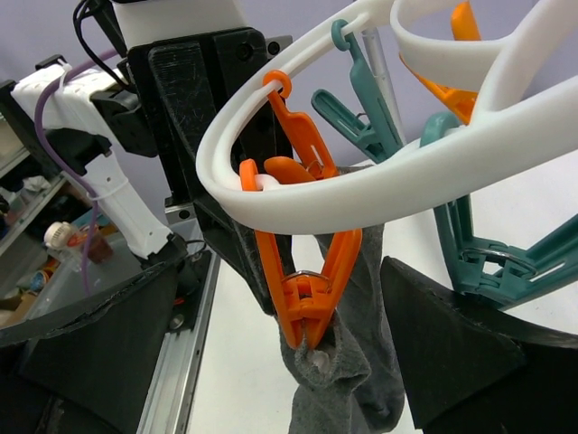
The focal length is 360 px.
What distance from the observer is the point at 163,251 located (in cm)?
63.9

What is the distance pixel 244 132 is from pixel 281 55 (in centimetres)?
3.6

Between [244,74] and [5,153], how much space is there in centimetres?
248.3

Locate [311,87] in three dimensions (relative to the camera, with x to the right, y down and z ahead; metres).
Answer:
(0.043, -0.279, 0.752)

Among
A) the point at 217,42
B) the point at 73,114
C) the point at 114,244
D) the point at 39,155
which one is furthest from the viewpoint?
the point at 114,244

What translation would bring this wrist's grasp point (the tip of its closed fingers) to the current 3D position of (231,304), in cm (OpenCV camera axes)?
(-10.4, 13.7, 50.9)

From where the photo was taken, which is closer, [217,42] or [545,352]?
[545,352]

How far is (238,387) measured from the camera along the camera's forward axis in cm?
52.3

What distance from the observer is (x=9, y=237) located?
185.3cm

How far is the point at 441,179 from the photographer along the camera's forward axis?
68mm

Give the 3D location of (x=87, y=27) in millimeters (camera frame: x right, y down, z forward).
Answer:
(-396, -373, 686)

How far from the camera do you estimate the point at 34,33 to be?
69.4cm

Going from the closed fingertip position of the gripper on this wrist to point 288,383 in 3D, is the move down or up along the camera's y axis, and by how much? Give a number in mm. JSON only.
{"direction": "down", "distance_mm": 209}

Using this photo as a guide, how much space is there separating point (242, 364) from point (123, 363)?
0.487 metres

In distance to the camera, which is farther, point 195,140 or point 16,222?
point 16,222

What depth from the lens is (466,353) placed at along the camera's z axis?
0.254 ft

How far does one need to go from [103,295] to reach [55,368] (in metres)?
0.032

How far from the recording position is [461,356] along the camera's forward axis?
0.080 metres

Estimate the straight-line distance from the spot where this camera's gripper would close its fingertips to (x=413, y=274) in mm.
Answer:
55

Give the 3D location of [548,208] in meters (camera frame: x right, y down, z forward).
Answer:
(0.385, -0.016, 0.527)

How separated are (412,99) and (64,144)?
65.2 cm

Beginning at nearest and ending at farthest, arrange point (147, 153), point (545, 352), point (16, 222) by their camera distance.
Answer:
point (545, 352)
point (147, 153)
point (16, 222)

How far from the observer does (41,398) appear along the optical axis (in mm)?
68

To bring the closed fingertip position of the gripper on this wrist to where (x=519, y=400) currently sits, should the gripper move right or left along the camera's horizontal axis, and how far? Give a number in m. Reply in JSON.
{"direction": "right", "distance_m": 0.045}

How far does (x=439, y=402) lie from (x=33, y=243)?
8.556 feet

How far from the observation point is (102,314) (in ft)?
0.297
